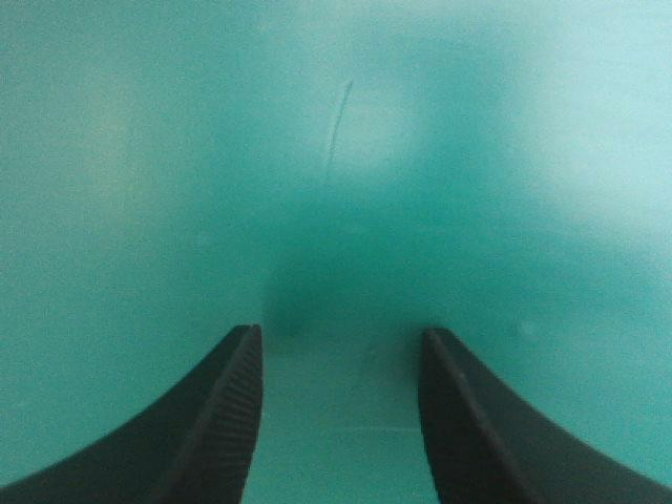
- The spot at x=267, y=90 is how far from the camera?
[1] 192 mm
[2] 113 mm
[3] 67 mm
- [2]
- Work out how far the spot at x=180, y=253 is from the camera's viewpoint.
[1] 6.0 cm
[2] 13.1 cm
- [2]
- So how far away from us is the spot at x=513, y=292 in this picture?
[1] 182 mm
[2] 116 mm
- [2]
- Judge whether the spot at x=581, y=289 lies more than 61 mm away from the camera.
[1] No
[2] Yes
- [2]
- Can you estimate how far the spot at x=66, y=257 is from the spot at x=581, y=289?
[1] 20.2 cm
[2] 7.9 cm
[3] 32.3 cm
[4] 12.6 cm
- [4]
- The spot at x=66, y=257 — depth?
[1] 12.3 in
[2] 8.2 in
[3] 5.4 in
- [3]
